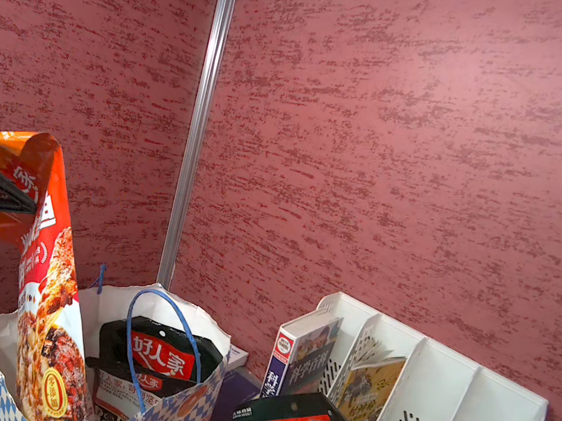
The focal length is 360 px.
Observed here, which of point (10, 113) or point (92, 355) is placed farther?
point (10, 113)

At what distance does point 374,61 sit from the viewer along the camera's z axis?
0.765m

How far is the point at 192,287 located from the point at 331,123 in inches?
22.50

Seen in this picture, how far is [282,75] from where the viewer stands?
2.875 ft

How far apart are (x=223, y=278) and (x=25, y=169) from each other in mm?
700

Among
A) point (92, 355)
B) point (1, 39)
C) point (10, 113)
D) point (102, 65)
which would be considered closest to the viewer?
point (92, 355)

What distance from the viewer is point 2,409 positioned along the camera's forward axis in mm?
251

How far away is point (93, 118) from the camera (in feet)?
2.512

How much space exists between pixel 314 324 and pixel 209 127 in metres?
0.602

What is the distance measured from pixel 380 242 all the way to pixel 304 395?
35.0cm

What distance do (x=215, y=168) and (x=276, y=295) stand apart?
0.363 meters

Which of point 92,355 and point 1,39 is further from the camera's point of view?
point 1,39

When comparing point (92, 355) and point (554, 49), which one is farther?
point (554, 49)

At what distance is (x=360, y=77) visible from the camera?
2.549 ft

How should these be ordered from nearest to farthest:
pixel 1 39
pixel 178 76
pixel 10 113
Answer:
pixel 1 39 < pixel 10 113 < pixel 178 76

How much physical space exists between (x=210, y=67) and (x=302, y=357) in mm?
732

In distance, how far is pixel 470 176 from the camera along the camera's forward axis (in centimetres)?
67.6

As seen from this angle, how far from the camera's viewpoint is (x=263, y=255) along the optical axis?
0.894 meters

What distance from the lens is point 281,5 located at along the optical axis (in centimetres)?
88.2

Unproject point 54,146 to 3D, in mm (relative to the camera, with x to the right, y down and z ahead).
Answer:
(-216, -59, 305)

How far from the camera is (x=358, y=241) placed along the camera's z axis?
769 mm

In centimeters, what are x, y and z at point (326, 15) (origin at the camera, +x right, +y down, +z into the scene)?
(8.0, -37.2, 82.0)

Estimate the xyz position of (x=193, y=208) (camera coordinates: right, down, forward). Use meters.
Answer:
(-0.262, -0.005, 1.033)
